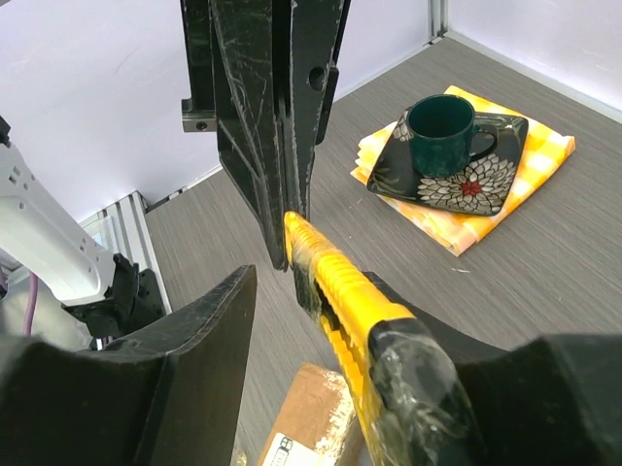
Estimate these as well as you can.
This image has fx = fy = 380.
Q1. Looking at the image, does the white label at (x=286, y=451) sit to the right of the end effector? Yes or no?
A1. No

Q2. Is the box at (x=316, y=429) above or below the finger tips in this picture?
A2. The box at (x=316, y=429) appears below the finger tips in the picture.

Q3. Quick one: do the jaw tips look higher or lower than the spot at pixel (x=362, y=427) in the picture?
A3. In the picture, the jaw tips appear higher than the spot at pixel (x=362, y=427).

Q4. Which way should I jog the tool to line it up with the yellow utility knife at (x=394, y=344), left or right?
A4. Easy: right.

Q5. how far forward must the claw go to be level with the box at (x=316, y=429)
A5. Around 0.5 cm forward.

